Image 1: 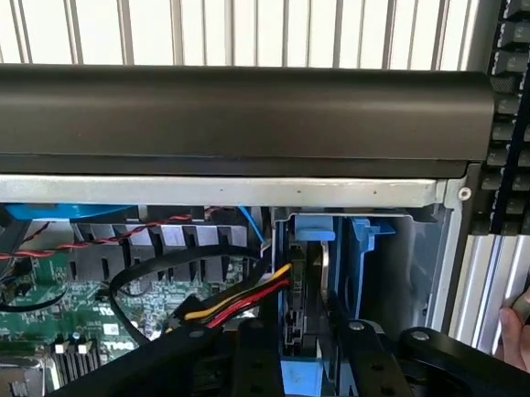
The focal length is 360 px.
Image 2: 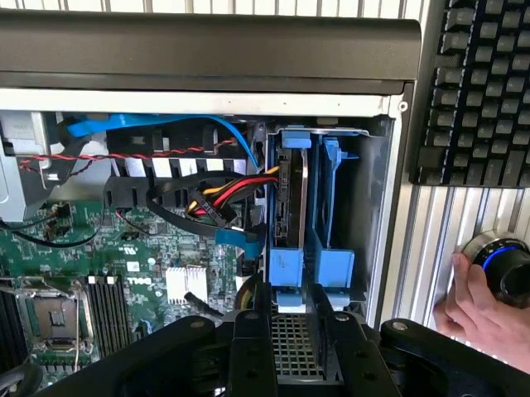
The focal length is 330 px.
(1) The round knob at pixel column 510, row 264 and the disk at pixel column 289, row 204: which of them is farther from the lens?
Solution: round knob
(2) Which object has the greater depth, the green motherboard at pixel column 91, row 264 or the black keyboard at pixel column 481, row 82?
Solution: green motherboard
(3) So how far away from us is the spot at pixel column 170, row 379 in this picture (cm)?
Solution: 8.8
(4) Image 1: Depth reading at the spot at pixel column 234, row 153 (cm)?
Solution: 12.7
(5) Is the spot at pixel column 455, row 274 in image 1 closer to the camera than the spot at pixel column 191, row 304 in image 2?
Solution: Yes.
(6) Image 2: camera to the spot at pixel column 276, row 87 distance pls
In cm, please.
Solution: 16.6
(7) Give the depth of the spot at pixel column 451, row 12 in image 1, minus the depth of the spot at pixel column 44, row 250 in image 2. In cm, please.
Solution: -8.7
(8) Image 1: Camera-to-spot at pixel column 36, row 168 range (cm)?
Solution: 13.1
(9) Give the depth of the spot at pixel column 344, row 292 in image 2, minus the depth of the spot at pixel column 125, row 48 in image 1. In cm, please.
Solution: -6.2
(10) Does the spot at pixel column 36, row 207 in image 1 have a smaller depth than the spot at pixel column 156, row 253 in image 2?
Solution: Yes.
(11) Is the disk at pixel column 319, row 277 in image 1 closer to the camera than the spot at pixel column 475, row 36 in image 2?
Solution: Yes.
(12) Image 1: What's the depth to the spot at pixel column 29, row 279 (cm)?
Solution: 31.7
